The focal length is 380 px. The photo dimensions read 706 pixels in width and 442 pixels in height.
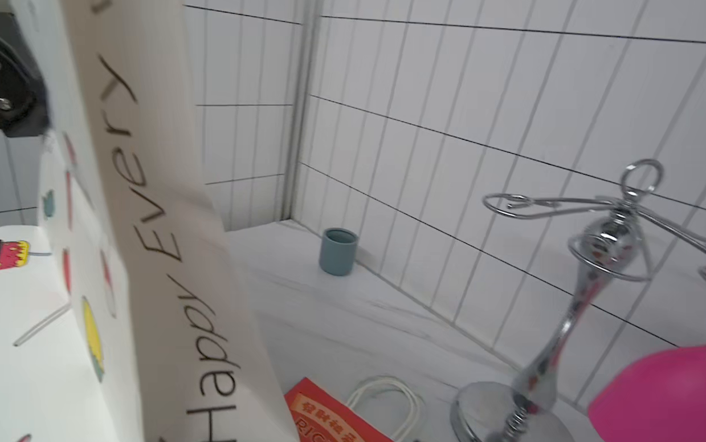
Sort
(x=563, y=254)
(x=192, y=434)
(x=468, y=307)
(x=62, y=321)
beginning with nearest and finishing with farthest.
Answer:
(x=192, y=434) → (x=62, y=321) → (x=563, y=254) → (x=468, y=307)

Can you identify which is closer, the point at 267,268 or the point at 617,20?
the point at 617,20

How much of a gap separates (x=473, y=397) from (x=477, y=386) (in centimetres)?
2.5

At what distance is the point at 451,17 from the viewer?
690 mm

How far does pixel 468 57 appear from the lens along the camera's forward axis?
67.9 cm

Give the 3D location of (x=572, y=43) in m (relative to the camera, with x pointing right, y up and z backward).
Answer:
(0.284, 0.218, -0.587)

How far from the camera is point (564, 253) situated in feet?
2.048

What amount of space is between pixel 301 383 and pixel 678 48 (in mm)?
583

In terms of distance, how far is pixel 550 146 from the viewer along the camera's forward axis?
24.41 inches

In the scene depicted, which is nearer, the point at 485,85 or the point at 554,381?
the point at 554,381

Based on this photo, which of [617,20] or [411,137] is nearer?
[617,20]

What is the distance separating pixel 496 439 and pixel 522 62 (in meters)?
0.490

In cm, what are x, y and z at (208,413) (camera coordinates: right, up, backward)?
(-4.2, -5.2, -10.2)

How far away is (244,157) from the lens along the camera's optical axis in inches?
35.13

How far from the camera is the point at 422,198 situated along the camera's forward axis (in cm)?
77.2

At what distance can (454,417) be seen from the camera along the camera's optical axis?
52.5cm

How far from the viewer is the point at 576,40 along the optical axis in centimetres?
58.3

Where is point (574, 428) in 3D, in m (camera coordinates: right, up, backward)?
(0.298, -0.269, -0.569)

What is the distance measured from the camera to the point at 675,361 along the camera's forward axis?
14.25 inches

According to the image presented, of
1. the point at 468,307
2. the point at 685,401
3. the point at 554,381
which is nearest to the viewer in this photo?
the point at 685,401

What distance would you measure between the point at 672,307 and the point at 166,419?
634 mm

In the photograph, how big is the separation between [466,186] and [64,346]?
65.5cm

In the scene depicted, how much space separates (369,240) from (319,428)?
46.9cm
